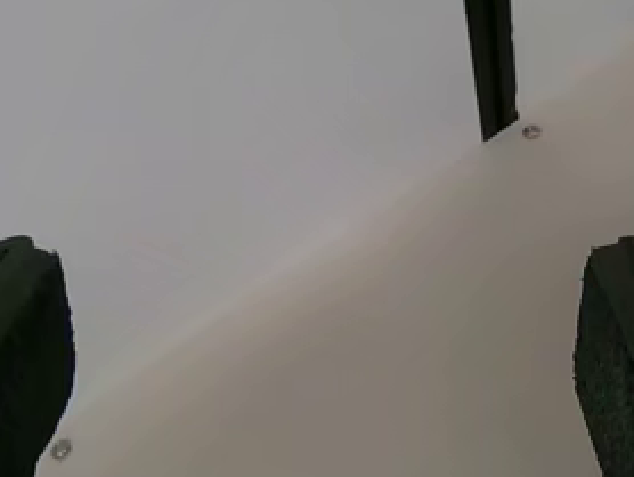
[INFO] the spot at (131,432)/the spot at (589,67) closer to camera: The spot at (131,432).
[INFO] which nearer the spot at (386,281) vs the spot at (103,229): The spot at (103,229).
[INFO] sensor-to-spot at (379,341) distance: 65.0 centimeters.
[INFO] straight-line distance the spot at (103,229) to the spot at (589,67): 43.5 centimeters.
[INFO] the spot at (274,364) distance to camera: 66.1 centimeters.
